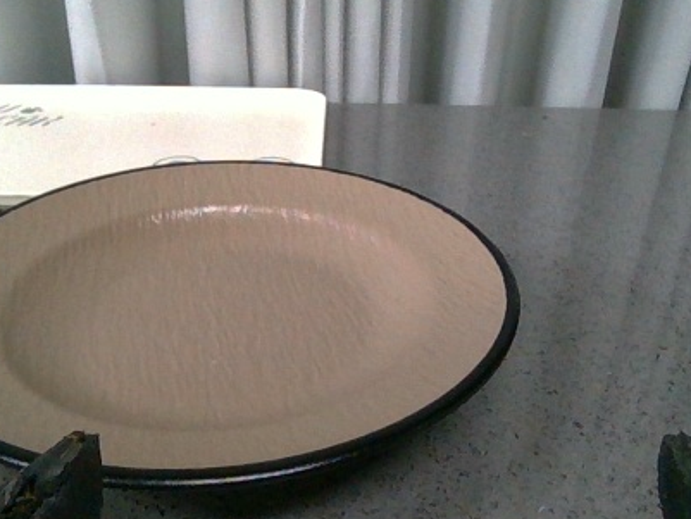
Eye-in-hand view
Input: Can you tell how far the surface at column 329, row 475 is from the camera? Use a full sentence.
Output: The surface at column 329, row 475 sits 8.9 inches from the camera.
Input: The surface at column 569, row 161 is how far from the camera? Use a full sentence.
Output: Looking through the camera, the surface at column 569, row 161 is about 21.0 inches away.
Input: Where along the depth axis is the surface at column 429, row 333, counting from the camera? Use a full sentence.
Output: The distance from the camera to the surface at column 429, row 333 is 9.5 inches.
